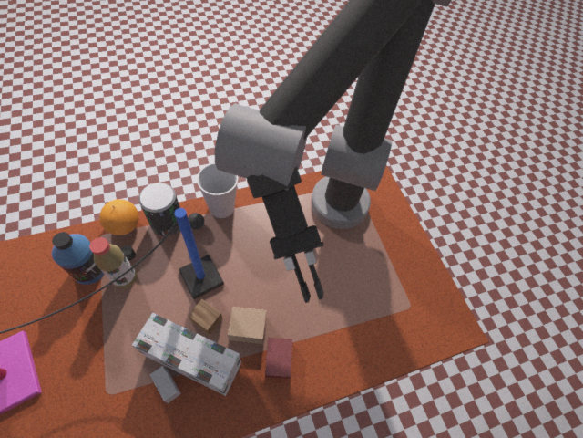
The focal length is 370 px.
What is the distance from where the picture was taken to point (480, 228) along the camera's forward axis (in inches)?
67.61

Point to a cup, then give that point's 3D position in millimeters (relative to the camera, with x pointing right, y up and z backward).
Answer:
(218, 185), at (-172, 78, -867)

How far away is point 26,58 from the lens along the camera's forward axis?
2.052 metres

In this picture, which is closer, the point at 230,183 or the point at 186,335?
the point at 186,335

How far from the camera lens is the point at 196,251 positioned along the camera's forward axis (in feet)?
2.210

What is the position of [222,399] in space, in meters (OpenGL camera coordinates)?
(-0.126, -0.331, -0.678)

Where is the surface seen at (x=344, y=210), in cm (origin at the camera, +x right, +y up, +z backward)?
(12.5, 2.0, -86.6)

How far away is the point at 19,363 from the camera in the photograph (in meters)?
0.666

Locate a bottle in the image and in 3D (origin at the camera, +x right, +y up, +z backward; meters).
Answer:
(76, 257), at (-0.400, -0.072, -0.685)

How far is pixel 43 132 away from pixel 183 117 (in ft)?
2.187

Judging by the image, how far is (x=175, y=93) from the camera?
2008 millimetres

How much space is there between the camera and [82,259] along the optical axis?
0.693 metres

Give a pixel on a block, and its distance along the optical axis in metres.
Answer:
[205, 317], 0.714 metres

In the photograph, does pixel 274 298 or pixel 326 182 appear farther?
pixel 326 182

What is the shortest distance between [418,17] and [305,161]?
1280 mm

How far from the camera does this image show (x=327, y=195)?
0.864 meters

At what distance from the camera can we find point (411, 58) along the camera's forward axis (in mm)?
613

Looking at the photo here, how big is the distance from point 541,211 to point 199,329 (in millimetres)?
1781

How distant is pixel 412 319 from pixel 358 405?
0.667 meters
